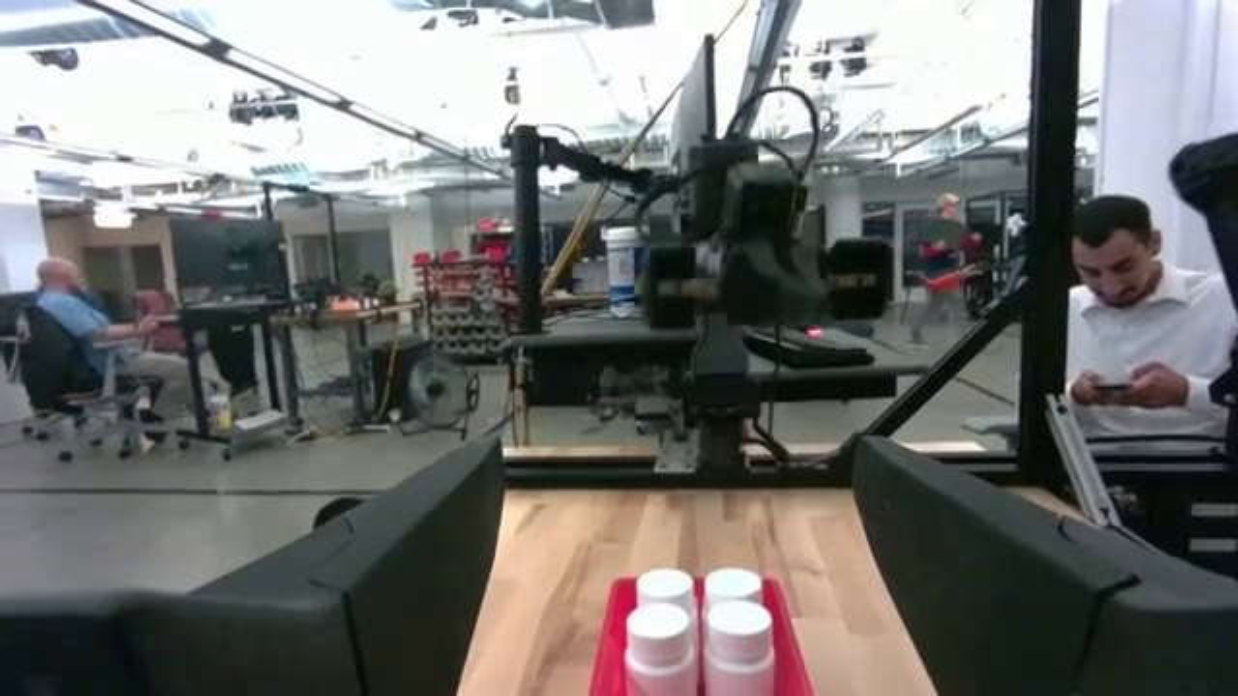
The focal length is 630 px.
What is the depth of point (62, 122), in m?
4.019
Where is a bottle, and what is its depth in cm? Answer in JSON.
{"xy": [660, 658], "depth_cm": 35.3}
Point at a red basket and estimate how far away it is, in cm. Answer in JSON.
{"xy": [612, 640], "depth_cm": 39.4}
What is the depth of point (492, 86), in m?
4.452
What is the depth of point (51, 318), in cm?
348.0
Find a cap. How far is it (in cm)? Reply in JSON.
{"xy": [737, 619], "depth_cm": 36.5}
